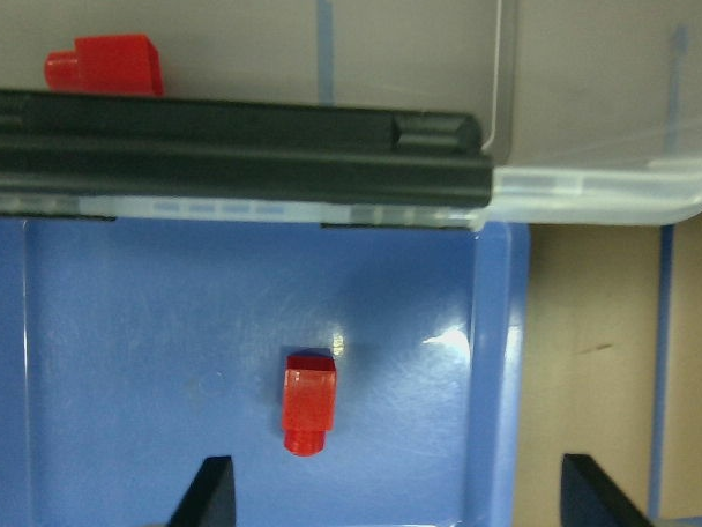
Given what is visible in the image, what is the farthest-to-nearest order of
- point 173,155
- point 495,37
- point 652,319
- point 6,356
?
point 652,319 > point 495,37 > point 6,356 > point 173,155

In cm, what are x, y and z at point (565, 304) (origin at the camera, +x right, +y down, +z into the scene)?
(14.8, 2.8, 36.7)

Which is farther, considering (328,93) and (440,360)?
(440,360)

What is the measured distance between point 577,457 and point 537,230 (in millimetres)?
242

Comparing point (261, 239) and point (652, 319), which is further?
point (652, 319)

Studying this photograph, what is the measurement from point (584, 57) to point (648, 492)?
31.5 cm

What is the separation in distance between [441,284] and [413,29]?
165 millimetres

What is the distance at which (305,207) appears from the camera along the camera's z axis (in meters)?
0.180

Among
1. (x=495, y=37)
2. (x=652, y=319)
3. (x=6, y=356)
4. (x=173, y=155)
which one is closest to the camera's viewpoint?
(x=173, y=155)

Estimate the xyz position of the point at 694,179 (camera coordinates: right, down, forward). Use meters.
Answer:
(0.122, -0.030, 0.188)

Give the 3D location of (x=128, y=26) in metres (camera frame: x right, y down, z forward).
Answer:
(-0.133, -0.142, 0.321)

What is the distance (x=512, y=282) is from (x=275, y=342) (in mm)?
157

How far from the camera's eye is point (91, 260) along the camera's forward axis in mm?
329

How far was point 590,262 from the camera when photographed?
0.367 metres

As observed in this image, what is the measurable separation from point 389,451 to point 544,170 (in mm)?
243

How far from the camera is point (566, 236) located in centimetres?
36.3

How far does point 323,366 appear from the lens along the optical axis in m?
0.334

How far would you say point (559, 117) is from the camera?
35.6 cm

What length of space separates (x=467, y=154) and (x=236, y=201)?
3.09 inches

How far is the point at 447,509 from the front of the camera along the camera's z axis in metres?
0.370

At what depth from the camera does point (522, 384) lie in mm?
368

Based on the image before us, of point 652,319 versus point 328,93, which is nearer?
point 328,93

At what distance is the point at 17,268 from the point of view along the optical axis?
12.64 inches
